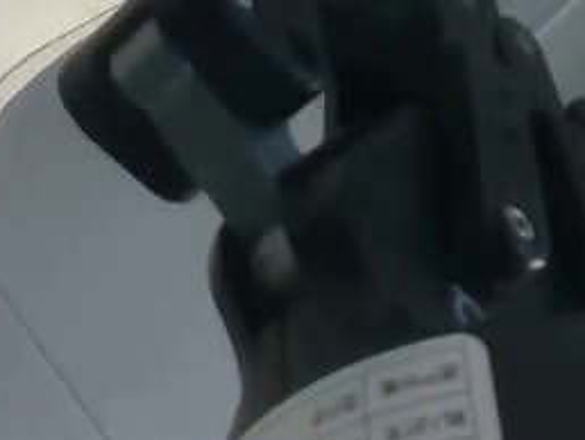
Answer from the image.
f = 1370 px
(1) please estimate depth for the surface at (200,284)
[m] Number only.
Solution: 1.32
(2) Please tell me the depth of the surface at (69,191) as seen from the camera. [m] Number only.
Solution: 1.33
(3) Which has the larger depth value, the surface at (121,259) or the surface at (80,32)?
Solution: surface at (121,259)
